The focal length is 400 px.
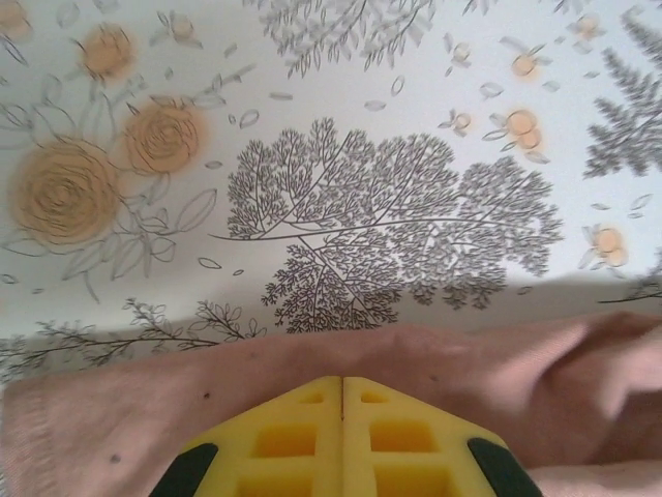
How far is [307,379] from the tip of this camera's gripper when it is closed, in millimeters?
43

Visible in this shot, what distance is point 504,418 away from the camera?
130 mm

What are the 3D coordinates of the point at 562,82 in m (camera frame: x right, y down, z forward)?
(0.094, -0.069, 0.165)

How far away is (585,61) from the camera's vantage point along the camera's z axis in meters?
0.17

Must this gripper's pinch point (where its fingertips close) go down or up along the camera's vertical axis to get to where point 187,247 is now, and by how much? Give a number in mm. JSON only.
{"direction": "up", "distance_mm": 35}

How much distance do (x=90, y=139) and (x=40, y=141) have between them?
18 mm

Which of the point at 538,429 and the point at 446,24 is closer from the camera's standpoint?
the point at 538,429

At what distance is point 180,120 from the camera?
0.15m

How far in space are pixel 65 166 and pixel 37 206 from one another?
1.8 centimetres

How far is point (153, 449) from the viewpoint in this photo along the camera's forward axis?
0.410ft

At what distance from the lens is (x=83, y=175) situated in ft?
0.49

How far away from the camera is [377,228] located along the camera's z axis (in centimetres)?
15.7

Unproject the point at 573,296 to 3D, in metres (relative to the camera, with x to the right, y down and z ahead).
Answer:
(0.096, 0.019, 0.161)

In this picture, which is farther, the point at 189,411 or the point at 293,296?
the point at 293,296

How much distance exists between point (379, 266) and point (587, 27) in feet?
0.44

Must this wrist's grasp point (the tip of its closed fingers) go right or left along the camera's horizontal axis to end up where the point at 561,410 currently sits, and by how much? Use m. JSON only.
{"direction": "right", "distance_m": 0.077}

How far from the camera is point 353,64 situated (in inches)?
6.25

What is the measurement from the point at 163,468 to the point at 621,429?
0.15m

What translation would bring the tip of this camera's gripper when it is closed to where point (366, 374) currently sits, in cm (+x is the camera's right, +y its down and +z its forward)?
(0.9, 0.7, 4.0)

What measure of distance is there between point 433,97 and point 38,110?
0.15m

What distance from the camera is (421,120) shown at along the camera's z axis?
16.0cm

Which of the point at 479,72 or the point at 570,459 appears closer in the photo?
the point at 570,459

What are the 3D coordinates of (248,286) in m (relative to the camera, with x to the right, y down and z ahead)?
(-0.032, 0.014, 0.152)

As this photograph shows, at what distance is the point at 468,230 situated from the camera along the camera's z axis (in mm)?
159

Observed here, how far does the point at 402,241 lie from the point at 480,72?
76 millimetres
